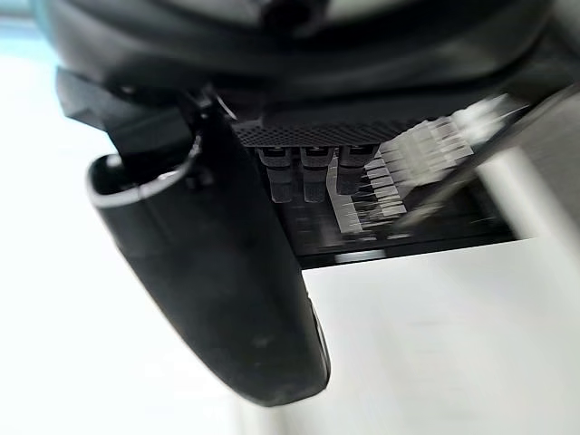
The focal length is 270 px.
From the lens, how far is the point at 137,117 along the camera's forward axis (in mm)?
48

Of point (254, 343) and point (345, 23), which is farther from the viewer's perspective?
point (254, 343)

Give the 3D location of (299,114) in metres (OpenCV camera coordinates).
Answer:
(0.002, -0.023, 0.060)

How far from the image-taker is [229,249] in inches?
2.09

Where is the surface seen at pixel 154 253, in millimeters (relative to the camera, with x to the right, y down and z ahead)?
(-25, 6, 50)

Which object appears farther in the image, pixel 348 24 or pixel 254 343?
pixel 254 343

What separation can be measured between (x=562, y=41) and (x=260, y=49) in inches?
4.84

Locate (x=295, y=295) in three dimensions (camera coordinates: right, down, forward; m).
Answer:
(0.001, 0.019, 0.068)

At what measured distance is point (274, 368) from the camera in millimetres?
69

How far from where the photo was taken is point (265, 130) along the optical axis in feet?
0.25

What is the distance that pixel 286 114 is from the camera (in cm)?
5.9

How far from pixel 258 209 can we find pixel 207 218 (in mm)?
12

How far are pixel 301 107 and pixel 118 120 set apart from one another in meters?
0.03

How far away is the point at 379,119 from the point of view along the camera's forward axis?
0.206ft

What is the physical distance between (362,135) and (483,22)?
0.04 metres

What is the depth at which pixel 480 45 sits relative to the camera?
0.05 meters

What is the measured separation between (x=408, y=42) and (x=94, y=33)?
4.9 cm

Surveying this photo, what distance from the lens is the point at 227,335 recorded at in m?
0.06

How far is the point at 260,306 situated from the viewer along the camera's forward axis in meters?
0.06
